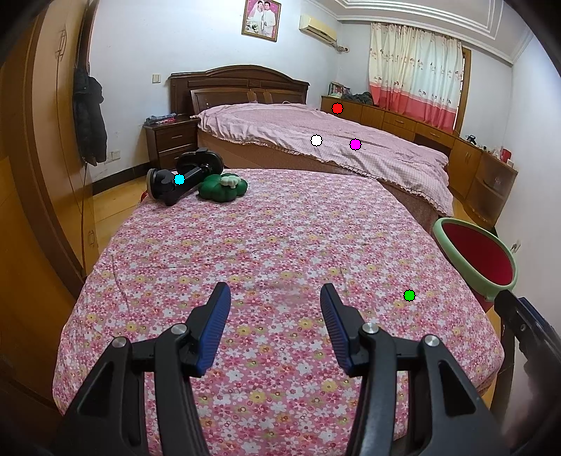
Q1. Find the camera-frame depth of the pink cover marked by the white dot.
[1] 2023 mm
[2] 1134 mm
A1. 2

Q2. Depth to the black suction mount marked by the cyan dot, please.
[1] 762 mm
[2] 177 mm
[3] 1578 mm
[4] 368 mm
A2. 4

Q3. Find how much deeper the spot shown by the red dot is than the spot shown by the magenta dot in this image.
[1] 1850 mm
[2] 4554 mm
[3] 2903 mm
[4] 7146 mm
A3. 1

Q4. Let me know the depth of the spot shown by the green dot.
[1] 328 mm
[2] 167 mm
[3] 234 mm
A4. 3

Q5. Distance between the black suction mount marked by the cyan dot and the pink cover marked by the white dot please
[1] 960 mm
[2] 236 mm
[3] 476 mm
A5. 1

